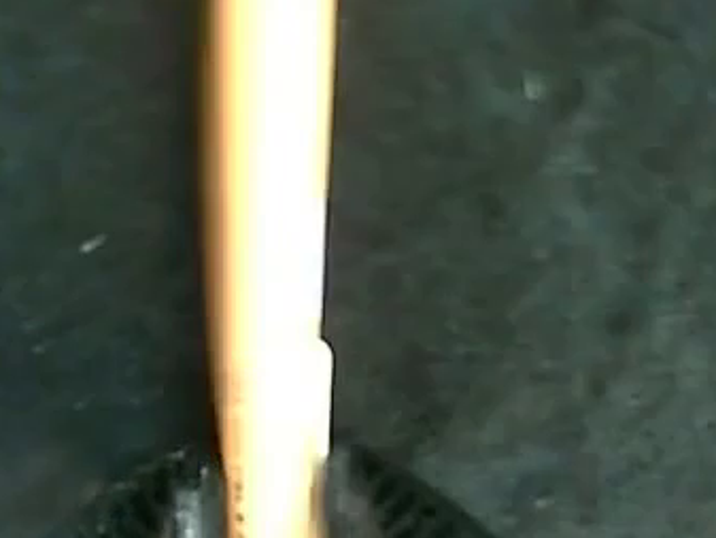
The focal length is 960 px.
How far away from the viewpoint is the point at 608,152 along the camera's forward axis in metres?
0.135

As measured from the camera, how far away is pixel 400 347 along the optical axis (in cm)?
14.2

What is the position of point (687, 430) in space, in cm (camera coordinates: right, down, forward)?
(5.1, 2.5, 14.9)

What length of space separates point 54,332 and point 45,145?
0.087 feet

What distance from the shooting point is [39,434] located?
0.453 ft

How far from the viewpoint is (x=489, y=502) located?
0.151 meters

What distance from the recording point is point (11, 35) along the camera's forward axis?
119 mm

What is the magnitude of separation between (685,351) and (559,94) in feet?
0.144

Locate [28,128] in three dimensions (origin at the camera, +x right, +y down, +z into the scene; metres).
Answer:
(-0.043, -0.018, 0.124)

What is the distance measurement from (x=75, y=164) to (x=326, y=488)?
0.178 feet

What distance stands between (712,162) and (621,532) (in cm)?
6.0

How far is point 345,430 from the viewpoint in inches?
5.74

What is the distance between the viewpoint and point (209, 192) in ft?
0.422

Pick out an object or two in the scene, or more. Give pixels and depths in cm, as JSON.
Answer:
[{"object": "orange pen", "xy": [268, 232], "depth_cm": 12.7}]

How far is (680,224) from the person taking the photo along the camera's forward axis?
13.9 centimetres
